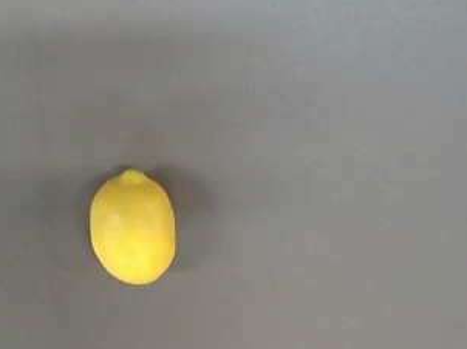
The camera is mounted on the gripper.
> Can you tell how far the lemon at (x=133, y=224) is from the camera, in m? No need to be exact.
0.43 m
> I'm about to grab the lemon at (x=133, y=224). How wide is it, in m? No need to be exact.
0.06 m
